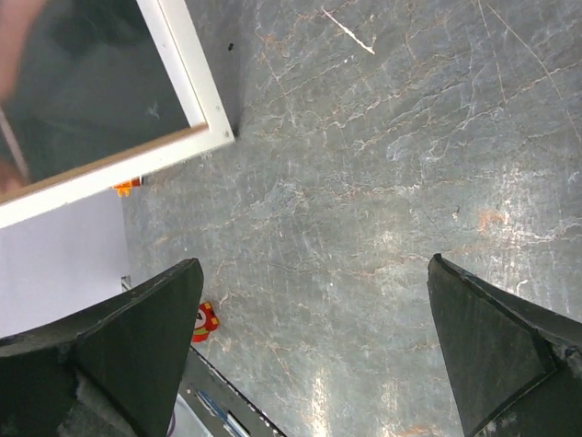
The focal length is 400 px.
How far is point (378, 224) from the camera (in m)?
0.284
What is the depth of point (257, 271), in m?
0.429
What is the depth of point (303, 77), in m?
0.327
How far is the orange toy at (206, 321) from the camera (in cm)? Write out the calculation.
Real span ≈ 4.9 cm
Opposite edges: (203, 340), (210, 303)
Apparent span = √((210 - 203)² + (340 - 303)²) = 38 px
Distance = focal length × real span / apparent span = 400 × 4.9 / 38 = 51.6 cm
